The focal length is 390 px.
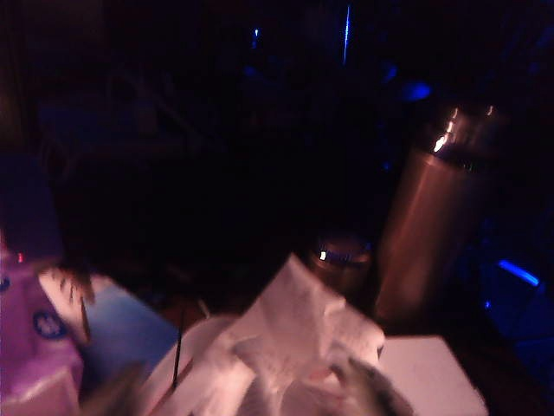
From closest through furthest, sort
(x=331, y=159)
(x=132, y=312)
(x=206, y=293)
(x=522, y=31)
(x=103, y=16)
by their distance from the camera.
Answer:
1. (x=132, y=312)
2. (x=206, y=293)
3. (x=103, y=16)
4. (x=331, y=159)
5. (x=522, y=31)

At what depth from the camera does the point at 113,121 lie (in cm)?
61.1

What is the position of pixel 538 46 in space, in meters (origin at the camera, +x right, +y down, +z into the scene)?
(1.173, -0.750, 1.812)

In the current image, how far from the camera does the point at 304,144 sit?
674 mm

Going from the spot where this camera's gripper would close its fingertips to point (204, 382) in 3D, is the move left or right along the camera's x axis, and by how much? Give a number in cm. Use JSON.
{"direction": "left", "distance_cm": 3.5}

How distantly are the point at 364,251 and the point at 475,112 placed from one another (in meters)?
0.154

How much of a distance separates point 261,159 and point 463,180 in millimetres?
404

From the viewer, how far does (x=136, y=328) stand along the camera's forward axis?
323mm

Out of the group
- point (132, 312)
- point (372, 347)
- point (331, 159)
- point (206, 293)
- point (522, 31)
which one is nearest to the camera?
point (372, 347)

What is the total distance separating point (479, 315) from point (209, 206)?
1.120 feet

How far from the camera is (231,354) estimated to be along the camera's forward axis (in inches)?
9.22

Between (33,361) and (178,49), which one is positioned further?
(178,49)

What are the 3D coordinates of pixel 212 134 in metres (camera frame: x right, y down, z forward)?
(-0.115, -0.119, 0.628)

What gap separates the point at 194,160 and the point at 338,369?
464 mm

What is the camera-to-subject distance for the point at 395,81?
2.112 feet

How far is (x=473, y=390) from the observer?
31.1 centimetres

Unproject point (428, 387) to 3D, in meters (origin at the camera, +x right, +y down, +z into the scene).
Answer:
(0.111, 0.138, 0.306)

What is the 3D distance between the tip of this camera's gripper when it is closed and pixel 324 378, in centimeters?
13.9

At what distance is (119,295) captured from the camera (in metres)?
0.348

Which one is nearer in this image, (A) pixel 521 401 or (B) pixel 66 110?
(A) pixel 521 401

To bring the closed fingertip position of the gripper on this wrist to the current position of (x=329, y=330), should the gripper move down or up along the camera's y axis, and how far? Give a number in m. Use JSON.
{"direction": "down", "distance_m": 0.032}

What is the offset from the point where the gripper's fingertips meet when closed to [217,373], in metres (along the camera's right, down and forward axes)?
(-0.028, 0.055, 0.127)

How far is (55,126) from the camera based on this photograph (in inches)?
22.92

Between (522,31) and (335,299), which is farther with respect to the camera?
(522,31)

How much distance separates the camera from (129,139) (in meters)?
0.590

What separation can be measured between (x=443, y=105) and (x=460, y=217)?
0.298 feet
